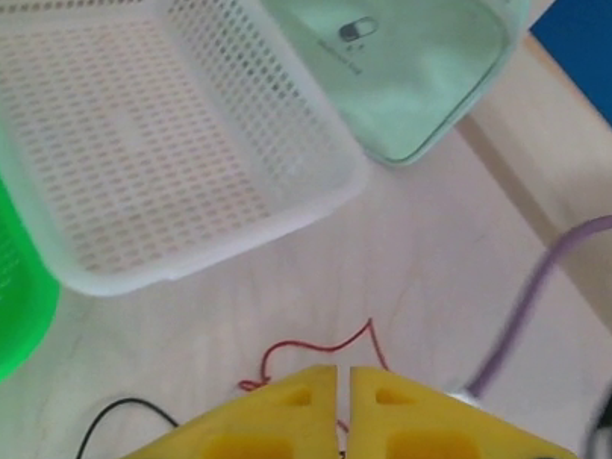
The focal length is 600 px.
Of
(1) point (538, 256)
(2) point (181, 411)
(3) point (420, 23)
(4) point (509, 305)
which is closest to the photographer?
(2) point (181, 411)

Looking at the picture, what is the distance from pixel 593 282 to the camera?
740mm

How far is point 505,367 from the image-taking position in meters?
0.590

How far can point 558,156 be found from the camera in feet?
2.366

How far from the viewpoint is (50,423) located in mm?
412

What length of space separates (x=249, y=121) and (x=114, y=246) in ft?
0.579

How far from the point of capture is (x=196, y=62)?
601 millimetres

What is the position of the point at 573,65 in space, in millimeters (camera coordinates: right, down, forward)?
(314, -191, 668)

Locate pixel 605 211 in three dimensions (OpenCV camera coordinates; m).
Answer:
(0.361, -0.022, 0.699)

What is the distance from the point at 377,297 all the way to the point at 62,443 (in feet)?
0.943

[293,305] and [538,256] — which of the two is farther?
[538,256]

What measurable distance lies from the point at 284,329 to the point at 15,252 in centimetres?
22.4

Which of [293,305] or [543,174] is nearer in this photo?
[293,305]

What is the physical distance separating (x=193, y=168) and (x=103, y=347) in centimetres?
17.8

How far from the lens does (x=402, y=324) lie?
565 millimetres

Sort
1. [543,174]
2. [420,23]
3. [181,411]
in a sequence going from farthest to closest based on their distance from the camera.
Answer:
[543,174] > [420,23] > [181,411]

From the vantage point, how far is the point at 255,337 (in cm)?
50.0

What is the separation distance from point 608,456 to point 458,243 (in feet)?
1.471

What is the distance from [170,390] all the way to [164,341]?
3.7cm

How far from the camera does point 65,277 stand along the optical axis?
35.5 cm

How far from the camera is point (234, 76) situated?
57.3 cm

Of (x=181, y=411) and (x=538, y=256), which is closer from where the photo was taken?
(x=181, y=411)

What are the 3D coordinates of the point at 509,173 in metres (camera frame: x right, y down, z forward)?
(0.269, -0.074, 0.770)
